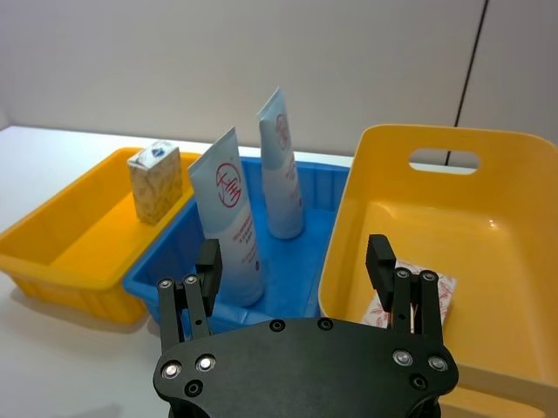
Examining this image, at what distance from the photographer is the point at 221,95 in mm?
589

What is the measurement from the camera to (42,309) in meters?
0.362

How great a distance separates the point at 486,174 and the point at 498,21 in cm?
21.0

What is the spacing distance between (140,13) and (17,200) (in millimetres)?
354

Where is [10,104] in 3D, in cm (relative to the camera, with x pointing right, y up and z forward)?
(-59.4, 22.7, 74.6)

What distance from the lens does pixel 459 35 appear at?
435mm

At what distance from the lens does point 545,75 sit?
1.427 ft

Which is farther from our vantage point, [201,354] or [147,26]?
[147,26]

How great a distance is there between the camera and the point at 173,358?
10.8 centimetres

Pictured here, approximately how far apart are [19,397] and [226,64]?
0.491m

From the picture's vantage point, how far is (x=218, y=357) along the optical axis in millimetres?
107

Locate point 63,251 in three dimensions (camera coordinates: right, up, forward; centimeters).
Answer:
(-26.9, -5.5, 42.0)

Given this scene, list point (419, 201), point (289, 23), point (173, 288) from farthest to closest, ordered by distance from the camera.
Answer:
point (289, 23), point (419, 201), point (173, 288)

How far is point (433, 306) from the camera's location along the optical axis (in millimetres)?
138

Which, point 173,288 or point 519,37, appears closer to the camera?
point 173,288

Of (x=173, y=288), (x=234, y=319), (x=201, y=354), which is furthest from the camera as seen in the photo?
(x=234, y=319)

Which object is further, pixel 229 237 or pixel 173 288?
pixel 229 237

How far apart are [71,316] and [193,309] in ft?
0.948

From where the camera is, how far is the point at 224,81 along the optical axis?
571 millimetres

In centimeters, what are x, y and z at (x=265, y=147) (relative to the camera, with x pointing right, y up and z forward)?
(-1.5, 5.8, 33.4)

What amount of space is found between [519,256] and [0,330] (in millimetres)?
533

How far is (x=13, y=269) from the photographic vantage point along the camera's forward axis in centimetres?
32.1

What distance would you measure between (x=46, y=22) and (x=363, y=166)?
613 mm
